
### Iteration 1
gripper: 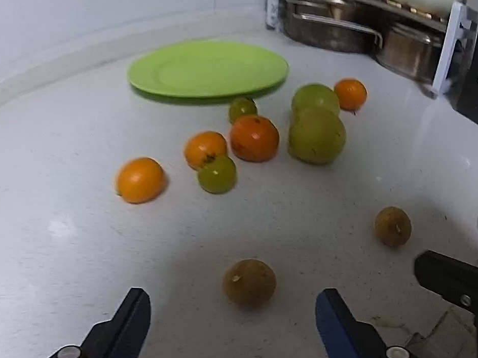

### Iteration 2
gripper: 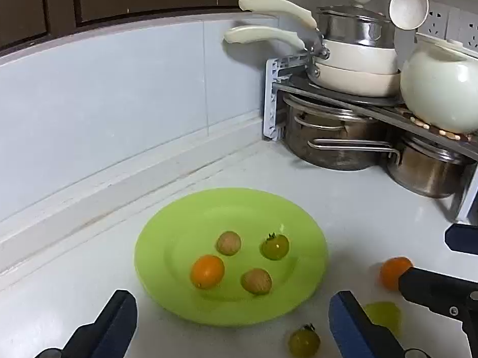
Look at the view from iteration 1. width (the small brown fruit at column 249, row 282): 2.8 centimeters
